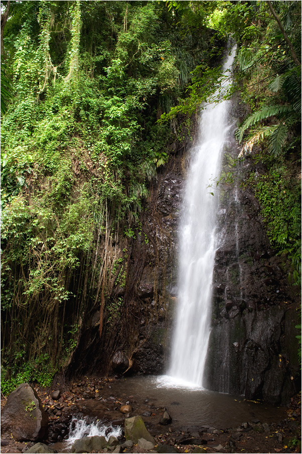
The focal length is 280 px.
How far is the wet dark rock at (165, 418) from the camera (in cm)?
498.4
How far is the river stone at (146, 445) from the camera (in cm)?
433.6
